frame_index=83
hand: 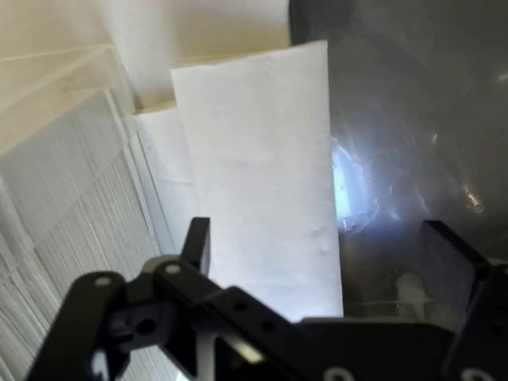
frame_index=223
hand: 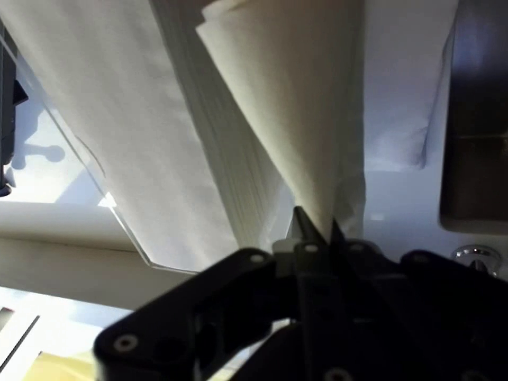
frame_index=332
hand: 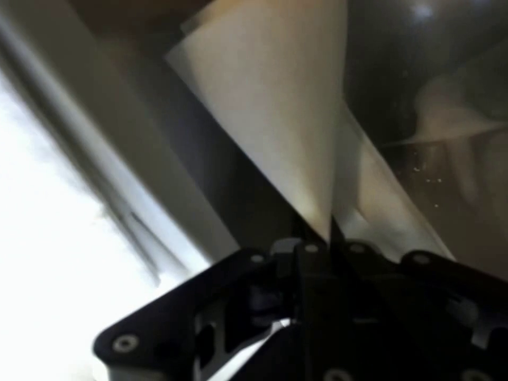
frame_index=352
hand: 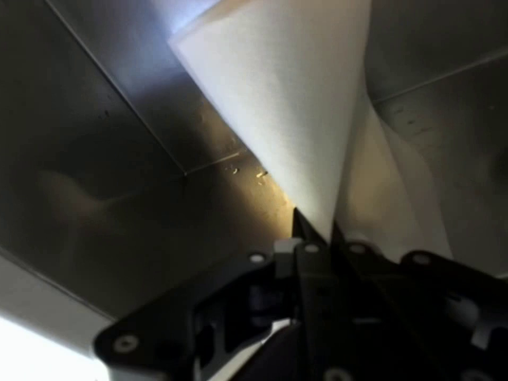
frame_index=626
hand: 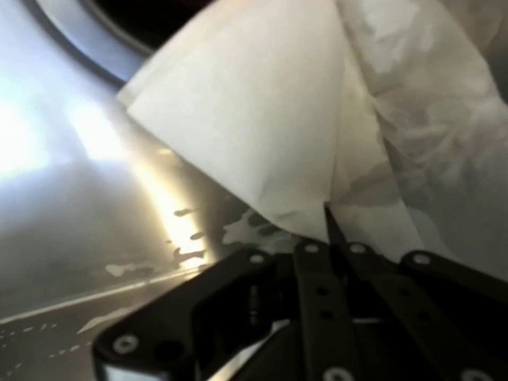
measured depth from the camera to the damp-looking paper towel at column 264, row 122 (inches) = 5
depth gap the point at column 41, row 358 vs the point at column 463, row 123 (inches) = 2
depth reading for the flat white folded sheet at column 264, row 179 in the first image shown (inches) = 9
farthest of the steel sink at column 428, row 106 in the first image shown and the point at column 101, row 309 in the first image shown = steel sink at column 428, row 106 in the first image shown
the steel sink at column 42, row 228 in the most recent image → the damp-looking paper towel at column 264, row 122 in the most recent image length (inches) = 4
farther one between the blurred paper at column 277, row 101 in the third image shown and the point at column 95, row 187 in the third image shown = blurred paper at column 277, row 101 in the third image shown
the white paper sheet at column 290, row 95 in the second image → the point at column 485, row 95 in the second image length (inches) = 17
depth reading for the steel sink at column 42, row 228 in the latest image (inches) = 6
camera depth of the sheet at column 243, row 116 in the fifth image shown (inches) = 5
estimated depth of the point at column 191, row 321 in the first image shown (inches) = 4
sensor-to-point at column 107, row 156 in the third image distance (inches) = 4
